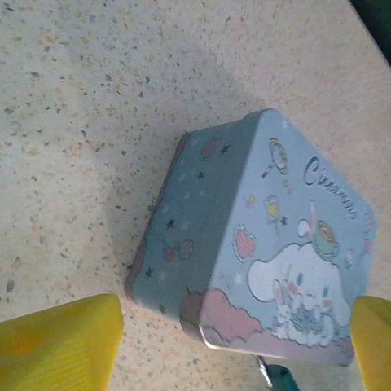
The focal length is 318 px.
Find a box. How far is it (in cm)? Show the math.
Position in the image: (297, 236)
Edge pixels: (227, 350), (308, 142)
Size in the image = √((308 − 227)² + (350 − 142)²) = 223 px
True size ≈ 13.0 cm
Distance from the camera = focal length × true size ÷ size in the image = 318 × 13.0 ÷ 223 = 18.5 cm
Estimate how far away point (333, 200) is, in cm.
22.5
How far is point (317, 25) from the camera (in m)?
0.366
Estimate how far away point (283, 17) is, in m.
0.319
